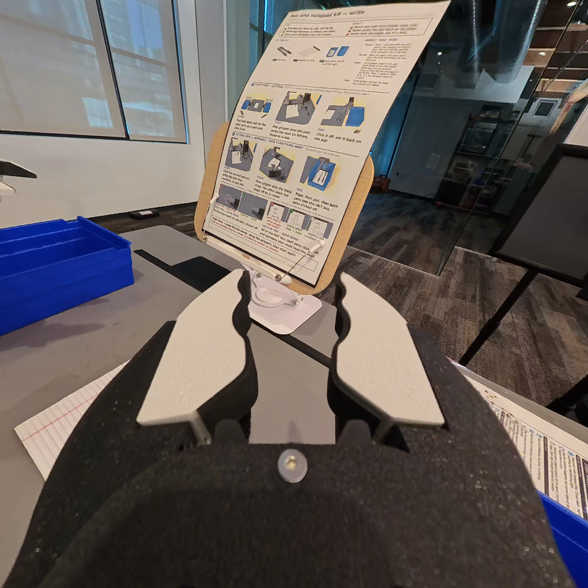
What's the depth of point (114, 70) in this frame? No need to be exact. 2.3 meters.
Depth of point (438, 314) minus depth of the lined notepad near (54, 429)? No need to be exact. 1.7 meters.
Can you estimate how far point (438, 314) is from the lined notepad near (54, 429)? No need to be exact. 2.2 meters.
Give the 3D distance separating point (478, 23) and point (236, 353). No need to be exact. 6.4 meters.
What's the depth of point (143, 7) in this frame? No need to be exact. 2.3 meters.
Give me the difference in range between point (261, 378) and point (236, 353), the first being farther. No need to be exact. 0.3 meters.
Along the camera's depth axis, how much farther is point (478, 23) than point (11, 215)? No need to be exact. 1.8 meters.
